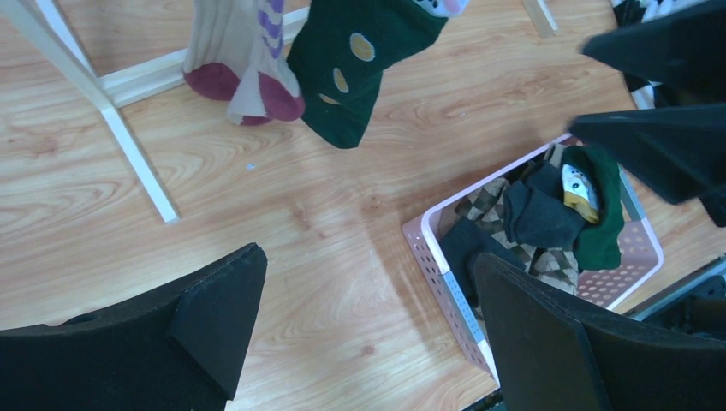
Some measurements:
Taking depth into account, the spot at (92, 48) and the spot at (599, 116) are 0.467 metres apart.
The z-distance from the camera to the spot at (79, 271) is 0.348 metres.
Given the spot at (501, 164) and the spot at (92, 48), the farther one from the lens is the spot at (501, 164).
The distance between the lens and the spot at (599, 116) is 0.212 metres.
Of the spot at (543, 235) and the spot at (504, 349), the more remote from the camera is the spot at (543, 235).
Going straight from the spot at (79, 271) to the spot at (543, 235) covers 0.479 metres.
As the crow flies, the spot at (637, 274) to the spot at (504, 349) is 0.463 metres.
